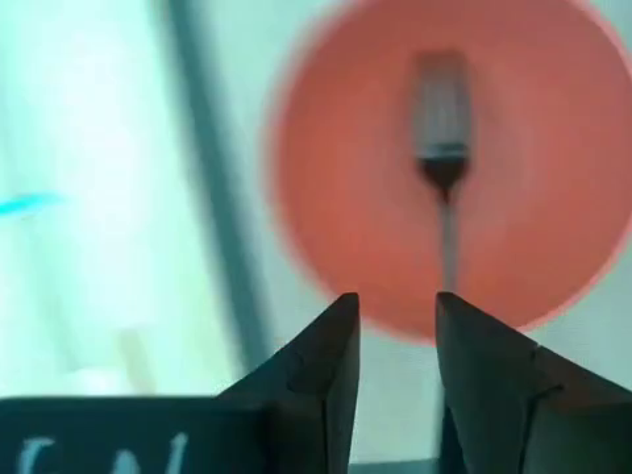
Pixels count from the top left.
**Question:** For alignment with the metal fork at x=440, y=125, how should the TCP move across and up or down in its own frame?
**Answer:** Move 1.1 in to the right and 1.5 in up.

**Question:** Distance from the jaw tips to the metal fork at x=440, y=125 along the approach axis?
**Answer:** Approximately 4.9 in.

